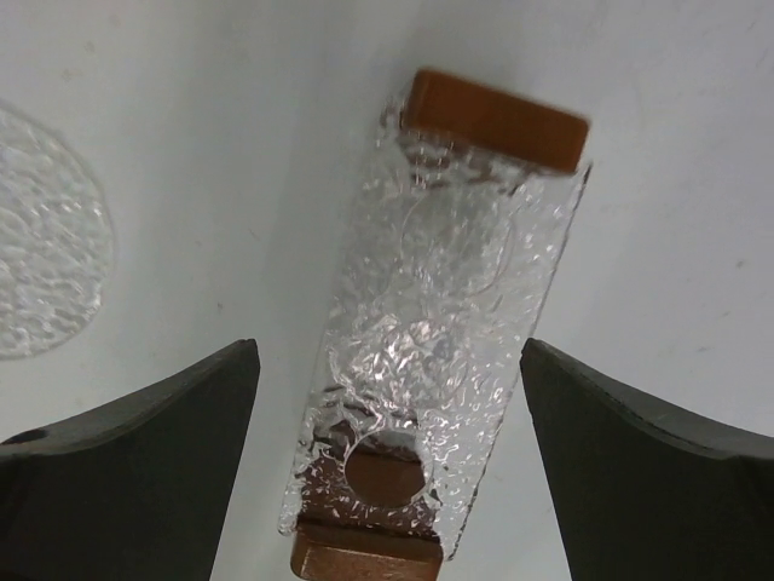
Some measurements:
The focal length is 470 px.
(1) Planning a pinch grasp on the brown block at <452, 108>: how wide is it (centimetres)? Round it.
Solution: 2 centimetres
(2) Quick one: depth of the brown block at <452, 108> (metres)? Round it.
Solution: 0.15 metres
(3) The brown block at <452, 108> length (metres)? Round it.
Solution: 0.06 metres
